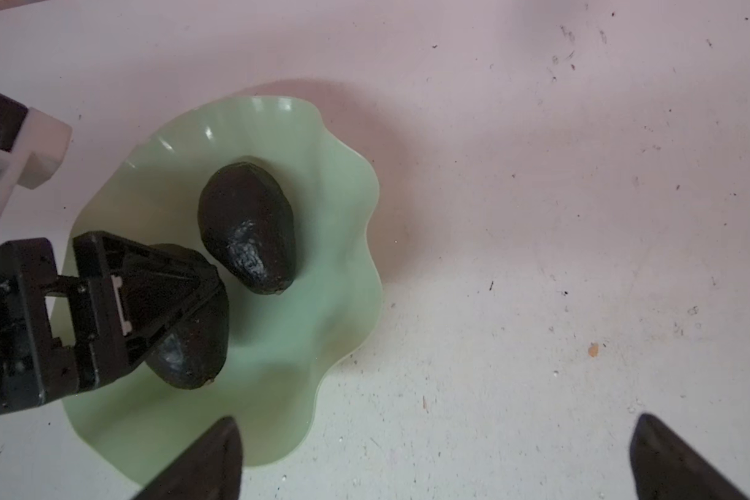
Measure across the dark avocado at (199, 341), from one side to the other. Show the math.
Actual span ≈ 3.6 cm
Edges: (180, 322), (223, 365)
Span in the image = √((223 - 180)² + (365 - 322)²) = 61 px
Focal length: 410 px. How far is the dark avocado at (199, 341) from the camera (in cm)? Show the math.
Distance = focal length × actual span / span in the image = 410 × 3.6 / 61 = 24.2 cm
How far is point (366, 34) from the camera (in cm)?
37.2
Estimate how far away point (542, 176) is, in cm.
29.6
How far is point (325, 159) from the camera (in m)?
0.29
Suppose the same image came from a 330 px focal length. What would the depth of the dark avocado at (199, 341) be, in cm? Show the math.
Distance = focal length × actual span / span in the image = 330 × 3.6 / 61 = 19.5 cm
